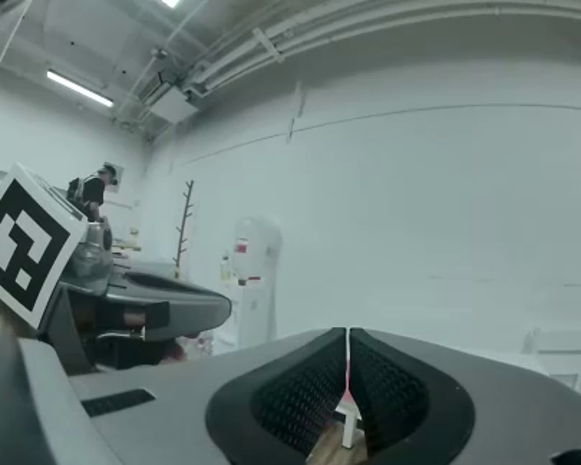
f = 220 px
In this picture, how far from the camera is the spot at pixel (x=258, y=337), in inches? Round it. 60
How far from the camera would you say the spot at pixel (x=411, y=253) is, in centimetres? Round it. 104
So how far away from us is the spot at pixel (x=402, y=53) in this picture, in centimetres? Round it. 121
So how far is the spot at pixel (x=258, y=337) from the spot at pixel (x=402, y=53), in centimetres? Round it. 240
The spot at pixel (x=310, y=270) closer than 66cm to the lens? Nope
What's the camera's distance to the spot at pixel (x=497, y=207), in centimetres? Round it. 76
